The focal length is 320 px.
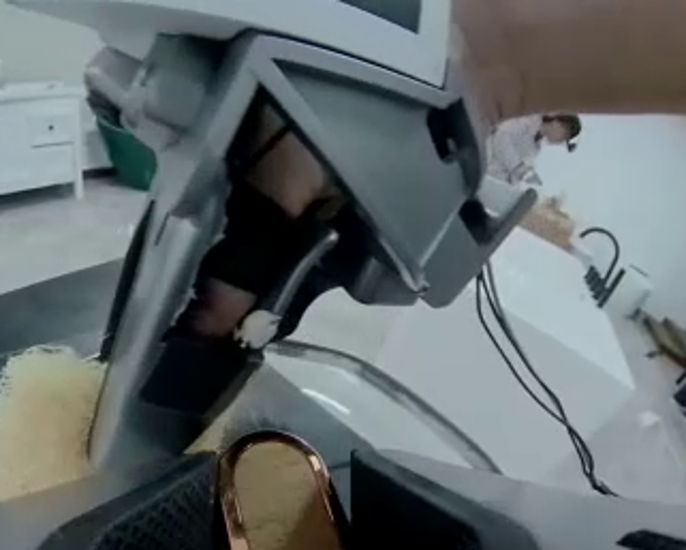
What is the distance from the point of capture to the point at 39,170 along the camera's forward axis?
150.0cm

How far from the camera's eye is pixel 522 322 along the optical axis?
0.92 metres

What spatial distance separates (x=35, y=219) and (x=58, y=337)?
85.28 inches

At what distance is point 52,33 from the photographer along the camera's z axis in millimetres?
1483

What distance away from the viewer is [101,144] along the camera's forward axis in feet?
7.01

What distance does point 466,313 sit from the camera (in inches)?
39.58

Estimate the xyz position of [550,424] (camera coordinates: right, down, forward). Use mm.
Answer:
(683, 462, 931)

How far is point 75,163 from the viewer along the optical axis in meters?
1.71

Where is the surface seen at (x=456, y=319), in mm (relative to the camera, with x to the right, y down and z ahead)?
(362, 139, 1029)

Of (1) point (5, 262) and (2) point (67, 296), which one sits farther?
(1) point (5, 262)

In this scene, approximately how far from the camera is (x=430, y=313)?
3.528 feet

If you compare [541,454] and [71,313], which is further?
[541,454]

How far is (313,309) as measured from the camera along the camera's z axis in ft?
5.24

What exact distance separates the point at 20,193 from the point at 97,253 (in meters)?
1.19

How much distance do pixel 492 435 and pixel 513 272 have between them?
60.7 cm

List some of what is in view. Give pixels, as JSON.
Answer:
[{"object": "scrubber", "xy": [39, 416]}]

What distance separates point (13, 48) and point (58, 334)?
9.383ft

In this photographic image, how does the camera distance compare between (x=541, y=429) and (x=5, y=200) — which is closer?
(x=541, y=429)
